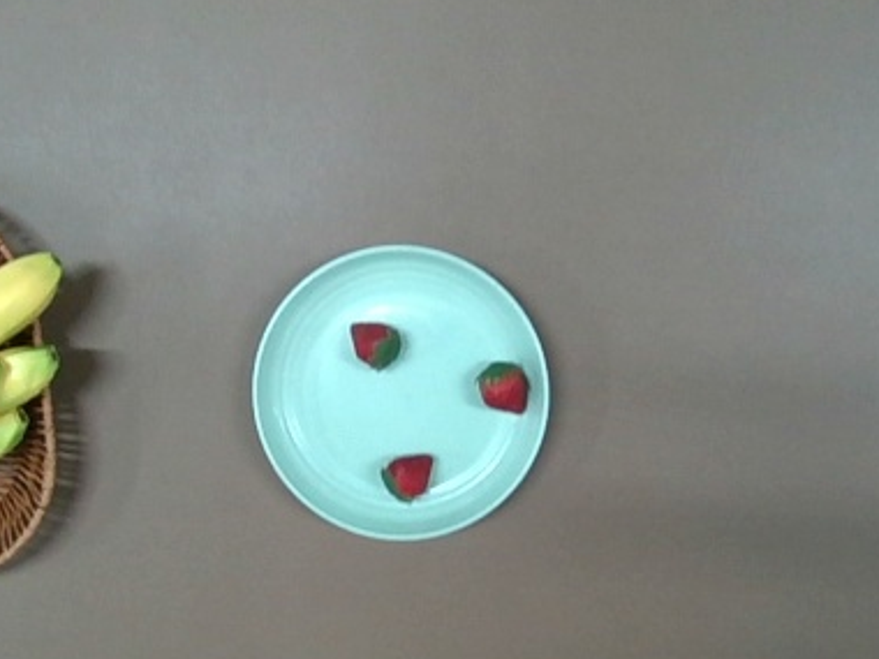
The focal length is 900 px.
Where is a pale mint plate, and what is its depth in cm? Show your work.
Position in the image: (336, 417)
Endpoints: (253, 393), (549, 393)
Apparent size = 549 - 253 = 296 px
Real size ≈ 19.9 cm
Distance = focal length * real size / apparent size = 900 * 19.9 / 296 = 60.5 cm
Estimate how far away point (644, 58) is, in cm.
57.7
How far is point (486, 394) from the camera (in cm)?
59.0
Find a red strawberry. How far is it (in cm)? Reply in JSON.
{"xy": [500, 382], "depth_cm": 58.6}
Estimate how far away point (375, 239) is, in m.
0.607
